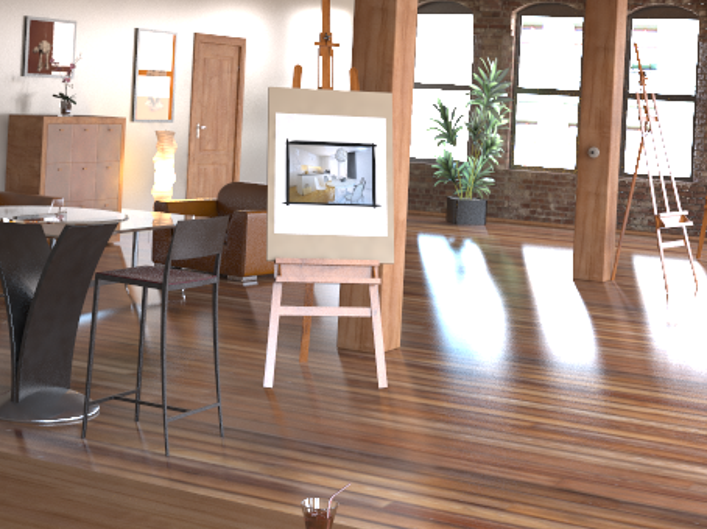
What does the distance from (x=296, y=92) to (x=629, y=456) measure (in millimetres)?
2662

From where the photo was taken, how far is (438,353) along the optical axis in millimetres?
8484

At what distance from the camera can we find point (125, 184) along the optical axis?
45.6 ft

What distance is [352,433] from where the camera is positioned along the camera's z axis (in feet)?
21.1

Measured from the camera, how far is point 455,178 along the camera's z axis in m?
18.1

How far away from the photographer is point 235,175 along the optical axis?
618 inches

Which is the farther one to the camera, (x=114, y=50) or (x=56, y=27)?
(x=114, y=50)

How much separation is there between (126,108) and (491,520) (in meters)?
9.32

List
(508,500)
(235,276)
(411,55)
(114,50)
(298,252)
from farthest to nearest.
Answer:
(114,50), (235,276), (411,55), (298,252), (508,500)

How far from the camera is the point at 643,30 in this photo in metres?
16.9

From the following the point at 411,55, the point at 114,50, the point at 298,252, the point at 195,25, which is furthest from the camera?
the point at 195,25

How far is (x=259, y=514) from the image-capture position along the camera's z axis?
3338mm

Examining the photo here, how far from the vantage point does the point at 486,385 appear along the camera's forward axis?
25.1ft

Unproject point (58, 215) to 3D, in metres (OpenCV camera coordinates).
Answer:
(-1.36, -0.23, 6.40)

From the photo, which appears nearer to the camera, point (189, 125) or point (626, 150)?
point (189, 125)

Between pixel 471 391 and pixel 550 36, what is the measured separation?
10794mm

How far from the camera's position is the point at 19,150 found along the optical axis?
12.2 meters

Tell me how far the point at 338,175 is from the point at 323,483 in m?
2.31

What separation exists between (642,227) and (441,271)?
5.32 metres

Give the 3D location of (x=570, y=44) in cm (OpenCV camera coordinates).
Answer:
(277, -280, 1736)

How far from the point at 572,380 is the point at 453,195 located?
1033cm

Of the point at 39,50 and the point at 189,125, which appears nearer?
the point at 39,50

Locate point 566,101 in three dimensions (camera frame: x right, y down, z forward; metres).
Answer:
(2.71, -2.07, 17.44)
